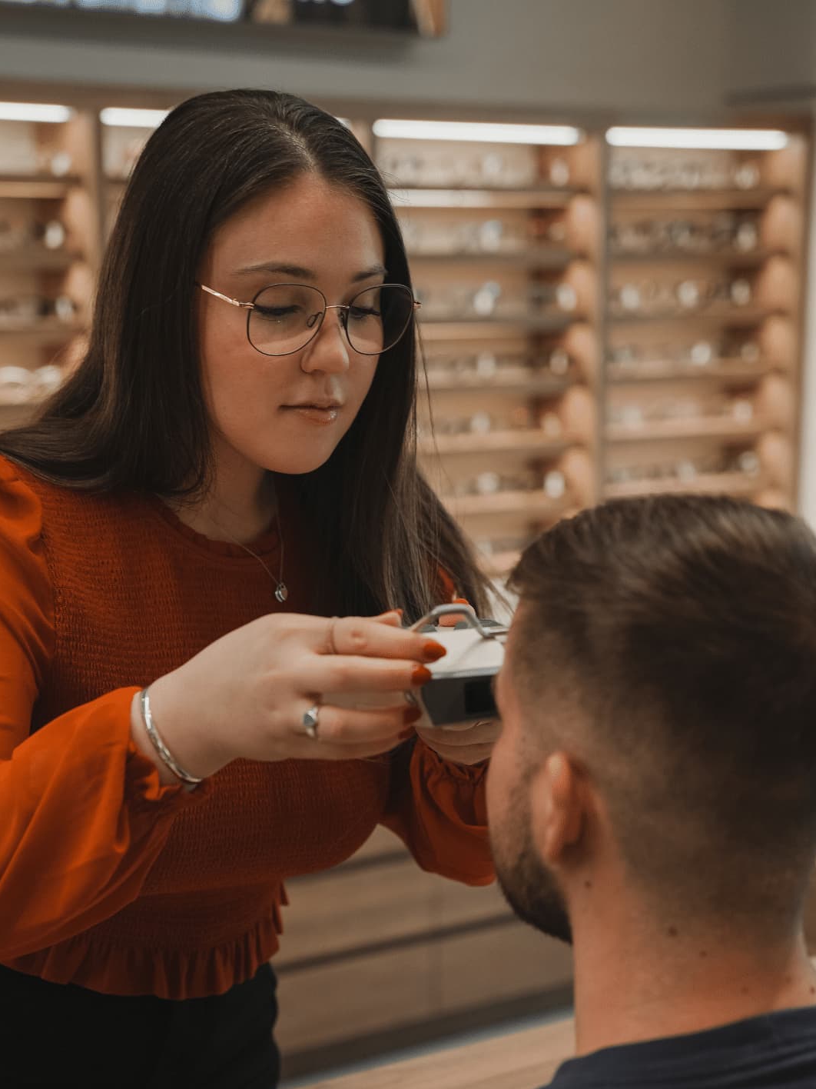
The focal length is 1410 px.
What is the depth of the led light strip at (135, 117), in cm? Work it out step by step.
Endpoints: (99, 115), (165, 118)
True size ≈ 18.1 cm
Apparent size = √((165 − 99)² + (118 − 115)²) = 66 px
Distance = focal length × true size / apparent size = 1410 × 18.1 / 66 = 386.7 cm
